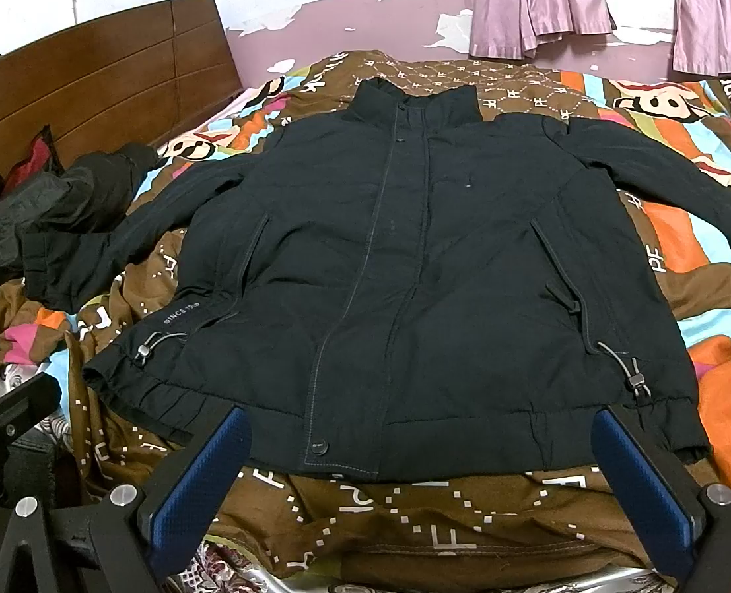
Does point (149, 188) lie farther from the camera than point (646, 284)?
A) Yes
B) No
A) Yes
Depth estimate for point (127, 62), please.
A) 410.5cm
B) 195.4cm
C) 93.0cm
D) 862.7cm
C) 93.0cm
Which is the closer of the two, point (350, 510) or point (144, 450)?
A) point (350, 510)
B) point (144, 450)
A) point (350, 510)
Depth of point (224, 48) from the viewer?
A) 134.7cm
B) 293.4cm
A) 134.7cm
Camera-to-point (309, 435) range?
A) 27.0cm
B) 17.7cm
A) 27.0cm
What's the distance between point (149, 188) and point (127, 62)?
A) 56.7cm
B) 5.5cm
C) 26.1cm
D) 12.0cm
A) 56.7cm
